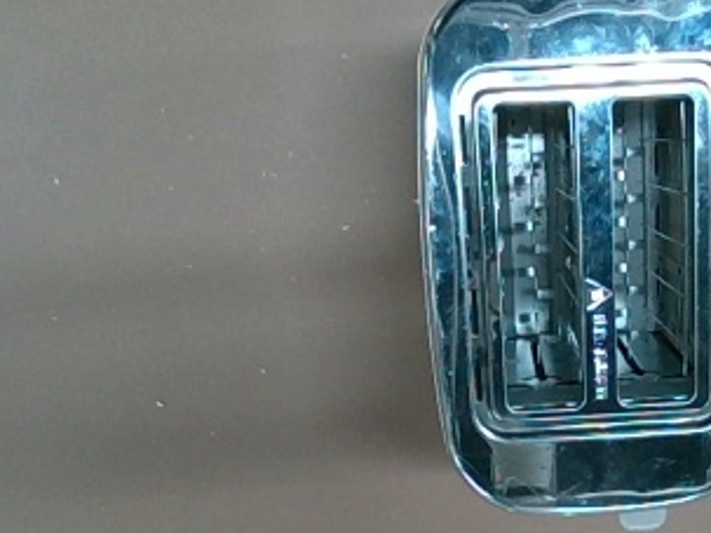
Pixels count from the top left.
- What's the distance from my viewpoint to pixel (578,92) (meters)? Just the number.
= 0.389
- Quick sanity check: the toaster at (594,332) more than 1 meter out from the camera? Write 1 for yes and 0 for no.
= 0
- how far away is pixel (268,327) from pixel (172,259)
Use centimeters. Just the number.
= 7.4
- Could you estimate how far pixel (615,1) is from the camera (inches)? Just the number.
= 15.0
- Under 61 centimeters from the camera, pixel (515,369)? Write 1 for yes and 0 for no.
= 1
